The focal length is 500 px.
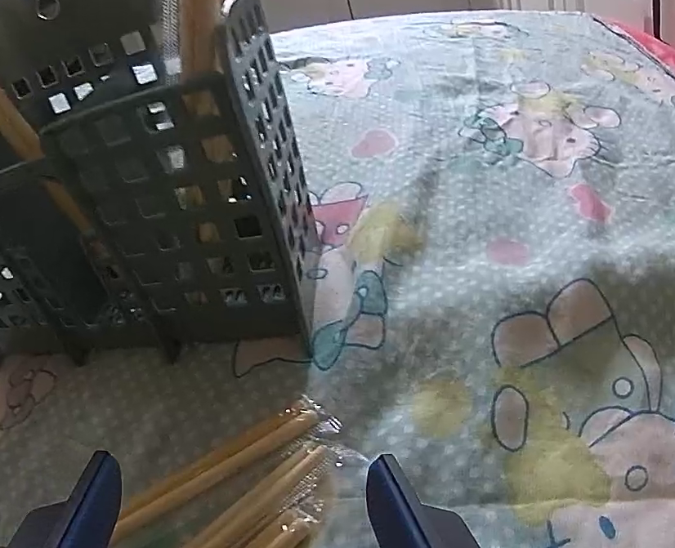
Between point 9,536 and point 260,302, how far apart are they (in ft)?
0.431

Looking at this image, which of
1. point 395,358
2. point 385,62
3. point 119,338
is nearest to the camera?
point 395,358

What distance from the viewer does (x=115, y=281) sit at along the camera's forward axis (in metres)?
0.175

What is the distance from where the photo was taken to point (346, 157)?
0.952ft

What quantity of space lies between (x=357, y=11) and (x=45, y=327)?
1.661 metres

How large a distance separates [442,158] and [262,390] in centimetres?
16.9

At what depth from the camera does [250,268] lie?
0.168 metres

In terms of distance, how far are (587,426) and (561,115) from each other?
227 mm

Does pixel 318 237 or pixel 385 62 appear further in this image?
pixel 385 62

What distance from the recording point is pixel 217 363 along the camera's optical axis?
189 mm

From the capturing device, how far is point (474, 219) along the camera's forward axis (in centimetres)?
22.8

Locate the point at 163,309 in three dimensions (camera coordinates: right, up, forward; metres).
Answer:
(-0.067, -0.013, 0.186)

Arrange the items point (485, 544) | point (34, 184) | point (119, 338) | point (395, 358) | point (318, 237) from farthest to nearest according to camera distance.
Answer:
point (318, 237) > point (119, 338) > point (395, 358) > point (34, 184) > point (485, 544)

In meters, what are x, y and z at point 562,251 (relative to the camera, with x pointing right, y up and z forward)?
(0.093, 0.011, 0.193)

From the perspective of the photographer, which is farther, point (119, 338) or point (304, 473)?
point (119, 338)

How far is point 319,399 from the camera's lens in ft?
0.557

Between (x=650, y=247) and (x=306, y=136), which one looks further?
(x=306, y=136)

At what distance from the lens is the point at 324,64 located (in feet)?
1.393

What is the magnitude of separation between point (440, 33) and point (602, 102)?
210mm

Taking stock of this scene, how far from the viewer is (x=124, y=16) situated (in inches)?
6.74

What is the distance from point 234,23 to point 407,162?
155mm

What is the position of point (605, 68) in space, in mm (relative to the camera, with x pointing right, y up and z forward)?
(234, 179, 360)

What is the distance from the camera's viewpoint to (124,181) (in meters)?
0.145
